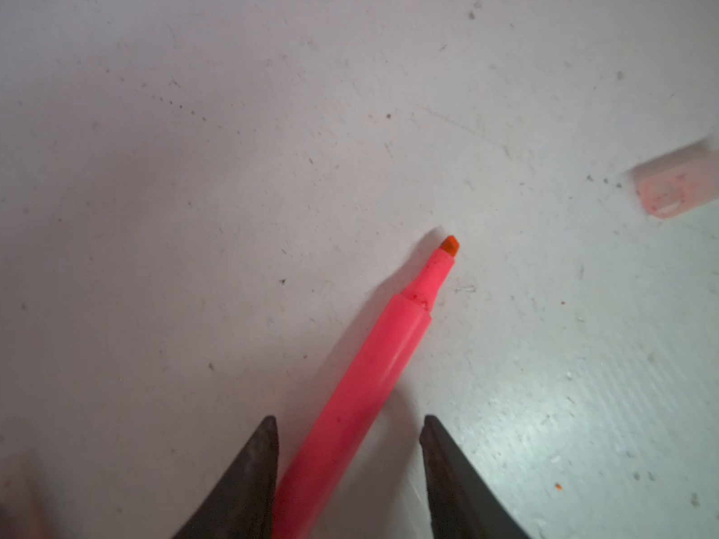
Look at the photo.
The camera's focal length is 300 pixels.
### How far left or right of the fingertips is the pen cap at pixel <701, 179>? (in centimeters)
13.2 centimeters right

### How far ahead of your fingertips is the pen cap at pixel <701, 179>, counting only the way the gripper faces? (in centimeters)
5.0 centimeters

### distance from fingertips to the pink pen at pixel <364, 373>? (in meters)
0.020 meters

